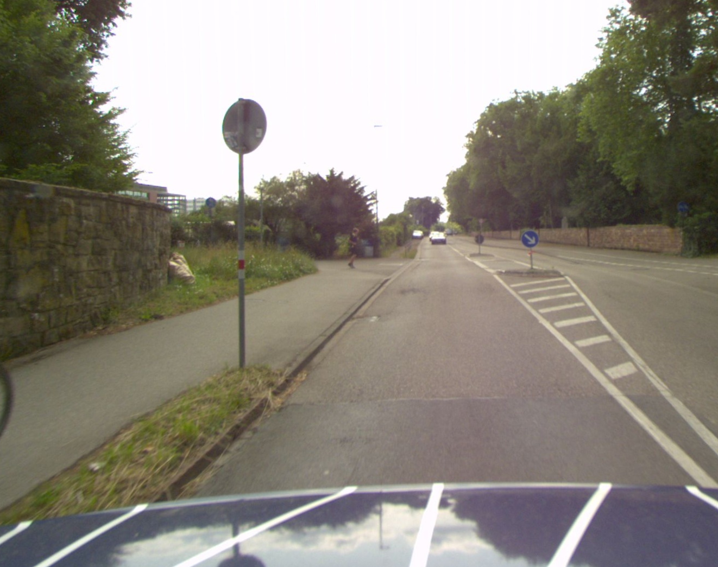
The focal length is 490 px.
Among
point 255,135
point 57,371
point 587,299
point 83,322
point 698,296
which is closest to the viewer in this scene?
point 255,135

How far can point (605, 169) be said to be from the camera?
35.1 m

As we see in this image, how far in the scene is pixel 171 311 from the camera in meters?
10.0

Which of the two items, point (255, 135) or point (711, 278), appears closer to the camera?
point (255, 135)

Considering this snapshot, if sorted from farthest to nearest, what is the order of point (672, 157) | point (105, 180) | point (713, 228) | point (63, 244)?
point (672, 157)
point (713, 228)
point (105, 180)
point (63, 244)

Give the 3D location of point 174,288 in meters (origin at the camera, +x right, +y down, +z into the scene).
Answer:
(-4.03, 0.07, 12.13)

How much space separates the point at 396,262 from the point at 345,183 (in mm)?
5257

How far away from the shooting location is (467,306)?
437 inches

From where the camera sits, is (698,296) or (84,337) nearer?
(84,337)

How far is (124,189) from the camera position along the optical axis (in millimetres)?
16067

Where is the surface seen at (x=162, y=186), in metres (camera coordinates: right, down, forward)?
(-6.52, -3.40, 18.04)

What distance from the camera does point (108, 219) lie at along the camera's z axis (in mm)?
8209

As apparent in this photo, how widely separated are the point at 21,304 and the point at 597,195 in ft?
121

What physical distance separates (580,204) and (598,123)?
1064 centimetres

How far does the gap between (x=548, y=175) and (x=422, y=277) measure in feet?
97.8

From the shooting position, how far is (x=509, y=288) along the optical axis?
43.1 ft

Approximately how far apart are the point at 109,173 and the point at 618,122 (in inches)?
1305

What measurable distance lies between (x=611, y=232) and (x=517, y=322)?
29492 millimetres

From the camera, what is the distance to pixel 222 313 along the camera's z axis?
10114mm

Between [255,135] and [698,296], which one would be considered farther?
[698,296]

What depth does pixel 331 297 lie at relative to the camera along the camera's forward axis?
487 inches

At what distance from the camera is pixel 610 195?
35.1 meters

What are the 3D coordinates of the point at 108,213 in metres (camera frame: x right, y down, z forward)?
(-3.71, -1.10, 8.19)
